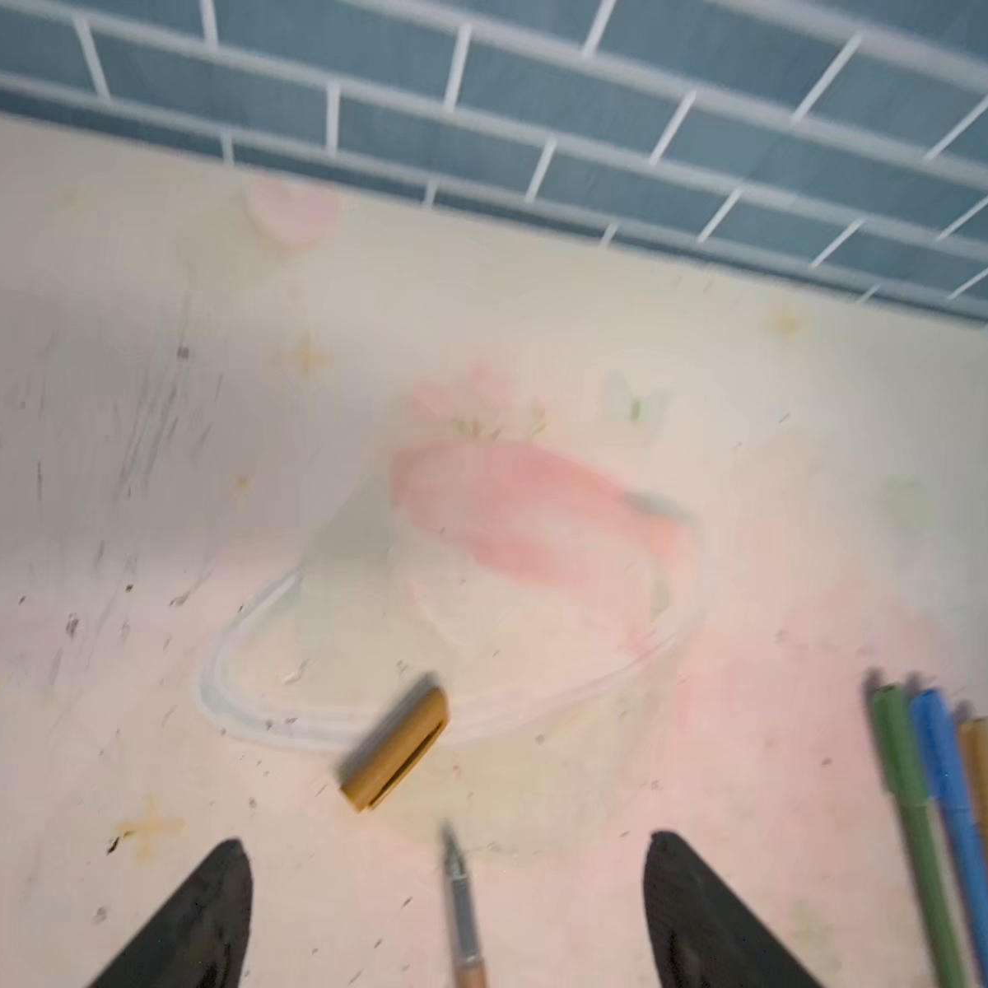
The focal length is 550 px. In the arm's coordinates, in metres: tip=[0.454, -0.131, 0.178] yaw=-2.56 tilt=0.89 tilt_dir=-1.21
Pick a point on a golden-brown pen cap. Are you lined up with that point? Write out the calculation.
Golden-brown pen cap: at (408, 732)
Going straight down, the gripper lands at: (352, 805)
Error right in the picture ~ 0.023 m
Error up in the picture ~ 0.027 m
Picture right, in the arm's axes = (cos(yaw), sin(yaw)) = (cos(-2.56), sin(-2.56)) = (-0.836, -0.549)
Picture up, in the arm's axes = (-sin(yaw), cos(yaw)) = (0.549, -0.836)
Move = error right * picture right + error up * picture up = 0.023 * (-0.836, -0.549) + 0.027 * (0.549, -0.836) = (-0.004, -0.035) m
Goal = tip + move = (0.454, -0.131) + (-0.004, -0.035) = (0.450, -0.166) m
Distance to move = sqrt((-0.004)**2 + (-0.035)**2) = 0.035 m
Lined up (within 0.02 m)? 0.035 >= 0.02, so no
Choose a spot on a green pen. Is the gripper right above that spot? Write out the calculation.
Green pen: at (891, 722)
Going straight down, the gripper lands at: (352, 805)
Error right in the picture ~ 0.289 m
Error up in the picture ~ 0.035 m
Picture right, in the arm's axes = (cos(yaw), sin(yaw)) = (cos(-2.56), sin(-2.56)) = (-0.836, -0.549)
Picture up, in the arm's axes = (-sin(yaw), cos(yaw)) = (0.549, -0.836)
Move = error right * picture right + error up * picture up = 0.289 * (-0.836, -0.549) + 0.035 * (0.549, -0.836) = (-0.222, -0.188) m
Goal = tip + move = (0.454, -0.131) + (-0.222, -0.188) = (0.232, -0.319) m
Distance to move = sqrt((-0.222)**2 + (-0.188)**2) = 0.291 m
Lined up (within 0.02 m)? 0.291 >= 0.02, so no
